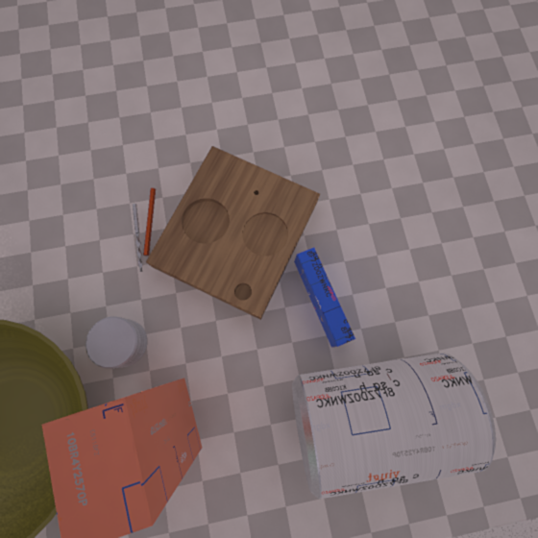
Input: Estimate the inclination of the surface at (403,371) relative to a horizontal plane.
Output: 58°
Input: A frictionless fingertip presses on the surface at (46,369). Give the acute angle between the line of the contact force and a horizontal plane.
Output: 53°
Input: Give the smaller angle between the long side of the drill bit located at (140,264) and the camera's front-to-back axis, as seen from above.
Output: 13°
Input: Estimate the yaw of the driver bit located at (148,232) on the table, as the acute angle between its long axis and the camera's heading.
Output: 2°
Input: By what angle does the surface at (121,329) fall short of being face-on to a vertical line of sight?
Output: 0°
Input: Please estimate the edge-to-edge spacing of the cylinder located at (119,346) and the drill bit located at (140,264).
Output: 4 cm
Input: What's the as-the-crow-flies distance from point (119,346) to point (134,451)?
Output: 12 cm
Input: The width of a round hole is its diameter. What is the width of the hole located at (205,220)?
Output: 4 cm
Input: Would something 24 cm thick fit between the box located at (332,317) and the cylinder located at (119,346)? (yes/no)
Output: no
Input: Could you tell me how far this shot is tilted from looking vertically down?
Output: 13°
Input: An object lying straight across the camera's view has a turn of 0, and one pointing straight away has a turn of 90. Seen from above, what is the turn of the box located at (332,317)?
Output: 68°
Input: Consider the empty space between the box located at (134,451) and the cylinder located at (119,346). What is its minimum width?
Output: 2 cm
